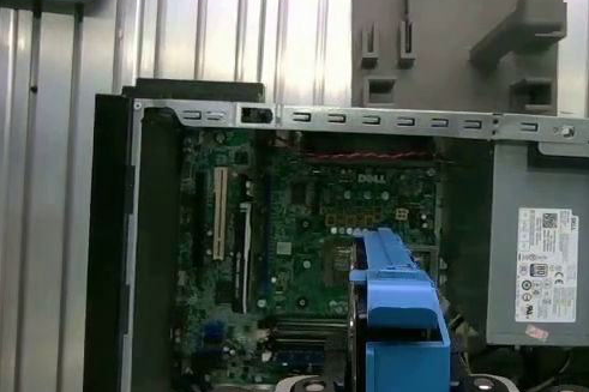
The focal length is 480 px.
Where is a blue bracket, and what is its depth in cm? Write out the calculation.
Position in the image: (406, 369)
Edge pixels: (366, 344), (448, 337)
Span in the image = sqrt((448 - 366)**2 + (344 - 337)**2) = 82 px
Real span ~ 2.1 cm
Depth = focal length * real span / span in the image = 480 * 2.1 / 82 = 12.3 cm
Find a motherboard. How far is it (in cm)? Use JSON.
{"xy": [272, 212], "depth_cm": 45.4}
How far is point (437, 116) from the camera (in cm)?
30.6
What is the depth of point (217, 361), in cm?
44.6
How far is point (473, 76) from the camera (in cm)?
47.8
